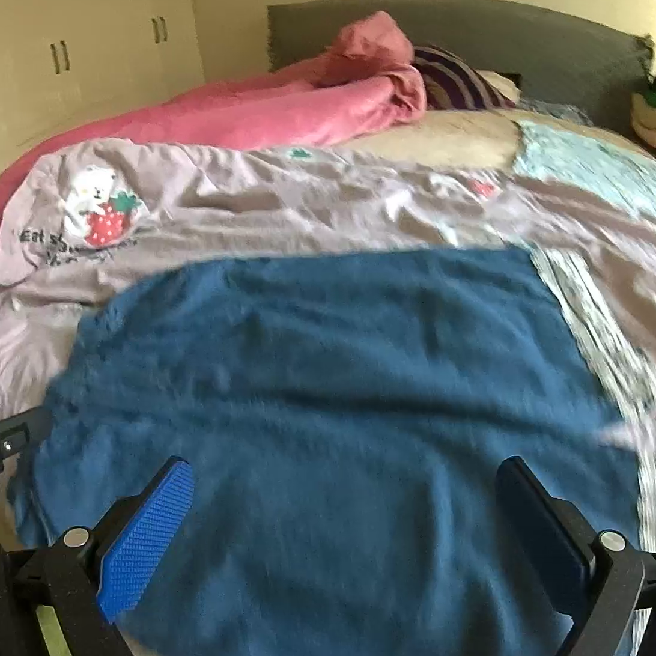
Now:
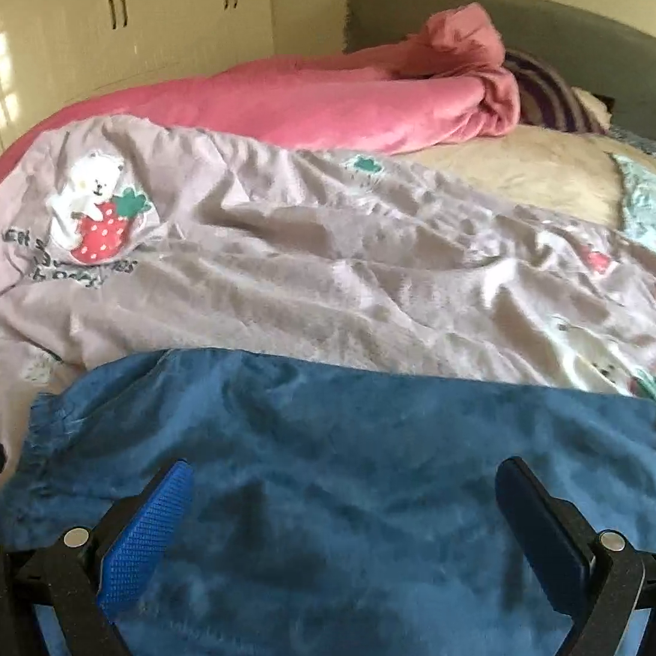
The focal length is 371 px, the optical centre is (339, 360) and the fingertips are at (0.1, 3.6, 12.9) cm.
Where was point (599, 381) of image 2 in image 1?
[478, 245]
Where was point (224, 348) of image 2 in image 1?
[221, 257]
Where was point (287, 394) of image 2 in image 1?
[266, 271]
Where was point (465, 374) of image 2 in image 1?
[377, 249]
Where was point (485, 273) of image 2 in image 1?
[387, 200]
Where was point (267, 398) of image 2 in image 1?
[254, 276]
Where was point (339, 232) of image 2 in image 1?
[285, 195]
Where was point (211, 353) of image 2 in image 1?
[213, 260]
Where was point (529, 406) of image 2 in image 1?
[423, 258]
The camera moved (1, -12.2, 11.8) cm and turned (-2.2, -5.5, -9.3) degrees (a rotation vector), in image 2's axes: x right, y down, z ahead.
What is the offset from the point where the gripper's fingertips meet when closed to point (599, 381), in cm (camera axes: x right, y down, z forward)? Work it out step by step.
Same point in image 1: (478, 245)
Lens distortion: too large to triangulate
Depth by eye: about 22.1 cm
Right of the camera: about 18.9 cm
Down from the camera: about 1.5 cm
Offset = (right, down, depth) - fingertips = (18.9, 1.5, 22.1) - (0.1, 3.6, 12.9) = (18.8, -2.1, 9.2) cm
If I closed now, would that point be between the fingertips? no
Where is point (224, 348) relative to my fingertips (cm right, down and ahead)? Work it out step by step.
Same point in image 1: (221, 257)
Lens distortion: too large to triangulate
Depth by eye: about 23.1 cm
Right of the camera: about -7.4 cm
Down from the camera: about -0.8 cm
Offset = (right, down, depth) - fingertips = (-7.4, -0.8, 23.1) - (0.1, 3.6, 12.9) = (-7.5, -4.4, 10.2) cm
If I closed now, would that point be between the fingertips? no
